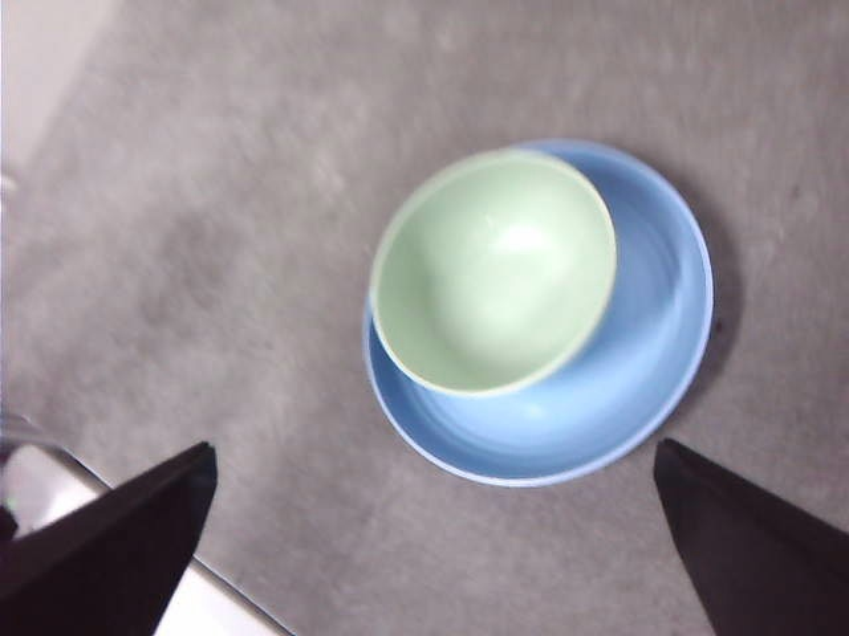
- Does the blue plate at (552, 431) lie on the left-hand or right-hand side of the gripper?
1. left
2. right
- 2
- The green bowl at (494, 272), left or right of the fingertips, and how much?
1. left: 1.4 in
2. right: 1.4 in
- 2
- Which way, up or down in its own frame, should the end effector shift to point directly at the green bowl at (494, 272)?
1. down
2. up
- 1
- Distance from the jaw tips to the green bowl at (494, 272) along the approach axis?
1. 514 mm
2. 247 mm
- 2
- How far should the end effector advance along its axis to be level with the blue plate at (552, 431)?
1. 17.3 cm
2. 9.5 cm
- 1
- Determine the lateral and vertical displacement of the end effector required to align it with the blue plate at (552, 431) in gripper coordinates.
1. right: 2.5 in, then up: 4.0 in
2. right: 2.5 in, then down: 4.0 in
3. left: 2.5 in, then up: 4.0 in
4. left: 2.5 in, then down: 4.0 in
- 2
